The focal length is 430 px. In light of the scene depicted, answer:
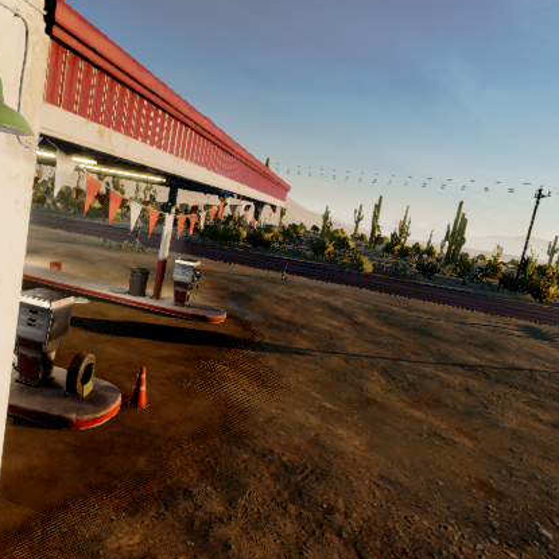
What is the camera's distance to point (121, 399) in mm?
7608

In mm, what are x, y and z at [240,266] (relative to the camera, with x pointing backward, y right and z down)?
(-24687, -2361, -820)

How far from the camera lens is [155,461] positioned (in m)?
6.14

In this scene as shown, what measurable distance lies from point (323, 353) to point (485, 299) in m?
19.9

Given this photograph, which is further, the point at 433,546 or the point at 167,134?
the point at 433,546

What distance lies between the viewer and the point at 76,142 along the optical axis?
3005 mm

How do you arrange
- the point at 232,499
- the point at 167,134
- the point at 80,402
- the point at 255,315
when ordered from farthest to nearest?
the point at 255,315 > the point at 80,402 > the point at 232,499 > the point at 167,134

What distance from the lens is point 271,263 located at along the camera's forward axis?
1101 inches

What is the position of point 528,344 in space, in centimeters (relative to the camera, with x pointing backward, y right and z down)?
(-1799, 959, 247)

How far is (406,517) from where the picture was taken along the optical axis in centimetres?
621

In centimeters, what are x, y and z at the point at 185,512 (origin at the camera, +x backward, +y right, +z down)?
(-529, -118, 283)

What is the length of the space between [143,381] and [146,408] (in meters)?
0.47

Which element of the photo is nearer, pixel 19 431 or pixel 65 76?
pixel 65 76

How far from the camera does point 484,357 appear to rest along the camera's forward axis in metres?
15.2

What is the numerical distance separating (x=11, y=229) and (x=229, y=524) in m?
4.35

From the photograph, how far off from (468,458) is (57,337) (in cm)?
758

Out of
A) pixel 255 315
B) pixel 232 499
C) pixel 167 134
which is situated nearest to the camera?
pixel 167 134

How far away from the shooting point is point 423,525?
241 inches

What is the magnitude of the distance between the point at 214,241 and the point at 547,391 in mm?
27502

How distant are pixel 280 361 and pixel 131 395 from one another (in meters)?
4.66

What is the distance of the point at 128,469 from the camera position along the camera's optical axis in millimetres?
5845

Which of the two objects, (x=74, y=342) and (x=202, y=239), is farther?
(x=202, y=239)

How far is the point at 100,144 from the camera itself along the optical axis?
3321 mm
